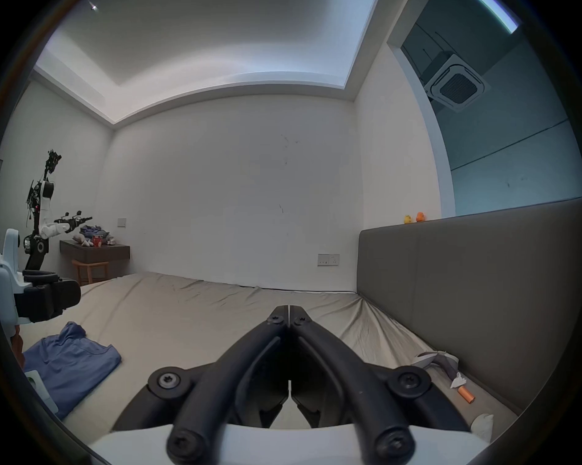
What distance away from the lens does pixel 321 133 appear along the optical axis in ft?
4.55

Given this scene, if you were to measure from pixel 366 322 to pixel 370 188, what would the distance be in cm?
94.0

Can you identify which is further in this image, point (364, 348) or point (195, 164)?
point (195, 164)

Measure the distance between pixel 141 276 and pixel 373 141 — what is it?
2.20 meters

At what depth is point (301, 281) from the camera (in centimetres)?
133.5

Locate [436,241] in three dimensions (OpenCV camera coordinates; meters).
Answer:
(0.529, 0.032, 0.493)

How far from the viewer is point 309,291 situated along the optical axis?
52.19 inches

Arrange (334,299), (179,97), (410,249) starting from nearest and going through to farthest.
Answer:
(410,249) → (334,299) → (179,97)

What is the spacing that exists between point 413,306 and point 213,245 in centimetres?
138.6

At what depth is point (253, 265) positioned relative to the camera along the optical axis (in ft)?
4.37

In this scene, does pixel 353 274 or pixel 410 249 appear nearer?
pixel 410 249

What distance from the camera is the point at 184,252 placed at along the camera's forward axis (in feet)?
4.35

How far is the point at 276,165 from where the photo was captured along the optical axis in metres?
1.37

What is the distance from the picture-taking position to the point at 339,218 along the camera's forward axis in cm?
135.9

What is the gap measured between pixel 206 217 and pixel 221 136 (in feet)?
2.48

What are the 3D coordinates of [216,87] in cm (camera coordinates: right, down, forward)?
(-73.4, -145.0, 124.1)

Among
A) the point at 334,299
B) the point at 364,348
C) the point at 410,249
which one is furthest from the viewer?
the point at 334,299

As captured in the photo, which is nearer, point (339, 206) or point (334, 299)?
point (334, 299)

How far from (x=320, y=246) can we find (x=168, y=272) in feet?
4.51

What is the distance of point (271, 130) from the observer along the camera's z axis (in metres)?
1.38

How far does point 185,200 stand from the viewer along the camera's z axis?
1.34 meters

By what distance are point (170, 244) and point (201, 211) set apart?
432 millimetres

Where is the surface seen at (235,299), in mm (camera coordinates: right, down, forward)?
(-349, 423, 1010)
